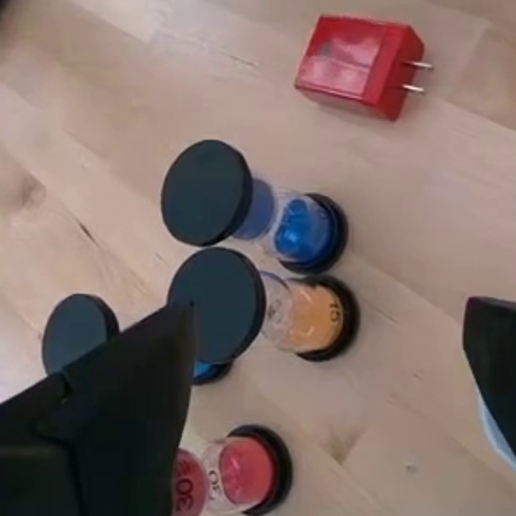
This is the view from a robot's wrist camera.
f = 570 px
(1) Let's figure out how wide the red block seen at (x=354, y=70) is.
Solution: 6.1 cm
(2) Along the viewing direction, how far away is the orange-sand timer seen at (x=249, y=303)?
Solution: 21.8 cm
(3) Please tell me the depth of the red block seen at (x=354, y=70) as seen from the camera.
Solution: 29.7 cm
